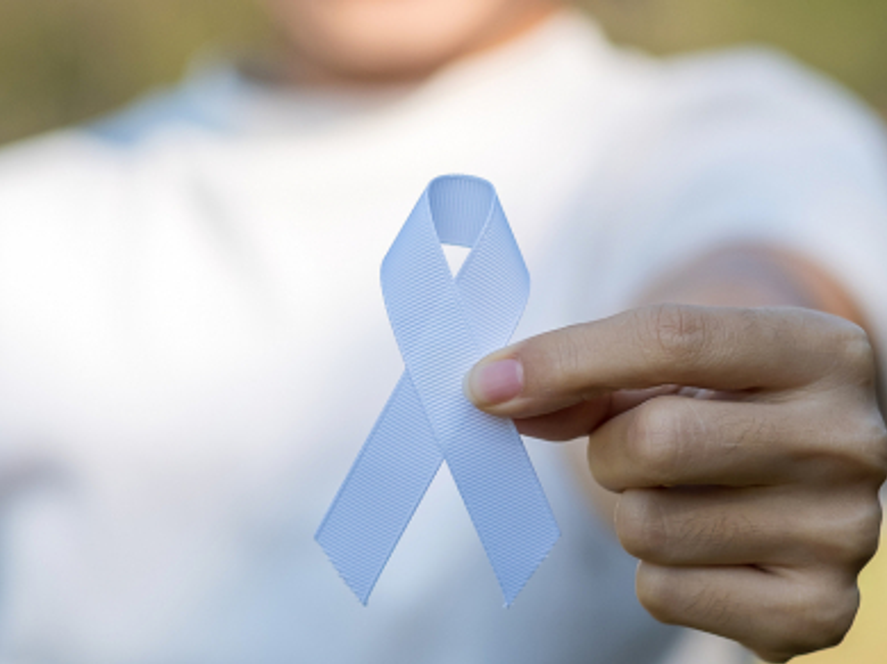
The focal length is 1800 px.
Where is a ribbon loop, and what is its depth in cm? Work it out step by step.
Location: (440, 399)
Edges: (367, 599), (462, 176)
Size in pixels = √((462 − 367)² + (599 − 176)²) = 434 px
Physical size ≈ 10.0 cm
Depth = focal length × physical size ÷ size in pixels = 1800 × 10.0 ÷ 434 = 41.5 cm
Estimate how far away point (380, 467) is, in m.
0.42
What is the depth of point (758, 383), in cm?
40.1
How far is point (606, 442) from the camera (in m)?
0.41
